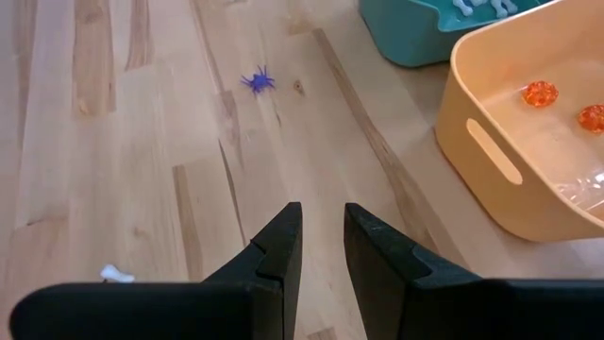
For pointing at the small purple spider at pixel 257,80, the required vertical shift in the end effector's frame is up.
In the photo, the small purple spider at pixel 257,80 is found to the left of the gripper.
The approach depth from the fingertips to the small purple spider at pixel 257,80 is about 0.21 metres.
